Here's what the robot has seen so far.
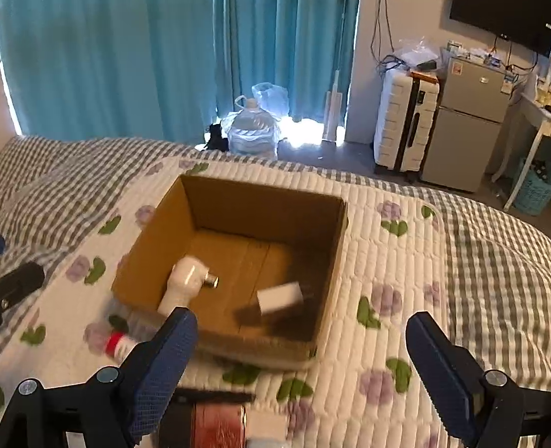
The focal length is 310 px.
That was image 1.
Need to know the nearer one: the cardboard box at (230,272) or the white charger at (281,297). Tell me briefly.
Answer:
The white charger is the nearer one.
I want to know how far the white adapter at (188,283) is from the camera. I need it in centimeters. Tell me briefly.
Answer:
I'd estimate 37.8 centimetres.
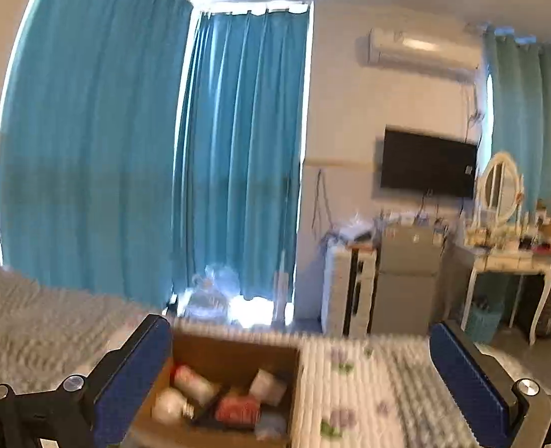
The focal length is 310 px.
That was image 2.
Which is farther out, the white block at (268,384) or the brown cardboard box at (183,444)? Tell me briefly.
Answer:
The white block is further away.
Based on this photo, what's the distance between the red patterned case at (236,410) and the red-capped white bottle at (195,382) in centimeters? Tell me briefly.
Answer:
Best guess: 8.3 centimetres.
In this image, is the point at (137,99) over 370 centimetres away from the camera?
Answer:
no
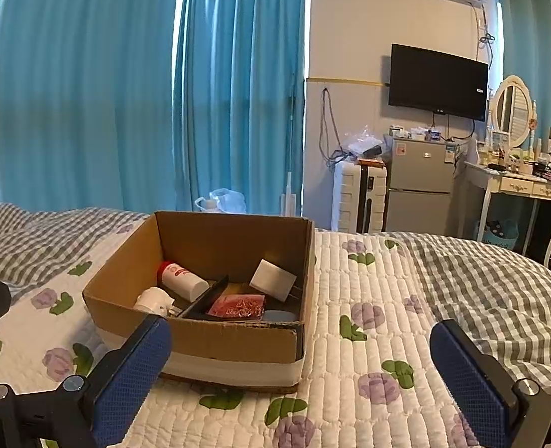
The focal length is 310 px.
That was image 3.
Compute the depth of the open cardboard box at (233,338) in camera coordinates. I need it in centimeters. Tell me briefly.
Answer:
About 24.3 centimetres.
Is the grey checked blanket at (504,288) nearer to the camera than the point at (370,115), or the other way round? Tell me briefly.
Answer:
The grey checked blanket at (504,288) is closer.
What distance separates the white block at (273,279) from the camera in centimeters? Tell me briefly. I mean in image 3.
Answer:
40.2 centimetres, roughly.
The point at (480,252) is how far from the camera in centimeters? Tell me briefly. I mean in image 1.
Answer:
It's about 41.0 centimetres away.
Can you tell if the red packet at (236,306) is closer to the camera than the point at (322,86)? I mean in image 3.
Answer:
yes
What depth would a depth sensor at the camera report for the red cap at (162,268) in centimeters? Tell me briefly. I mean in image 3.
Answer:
Approximately 42.2 centimetres.
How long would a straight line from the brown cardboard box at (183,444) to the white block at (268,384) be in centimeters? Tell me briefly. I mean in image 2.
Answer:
Best guess: 18.7 centimetres.
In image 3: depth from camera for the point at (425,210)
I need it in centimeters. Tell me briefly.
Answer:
Depth: 170.1 centimetres.
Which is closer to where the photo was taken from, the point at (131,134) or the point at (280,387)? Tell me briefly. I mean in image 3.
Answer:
That would be the point at (280,387).
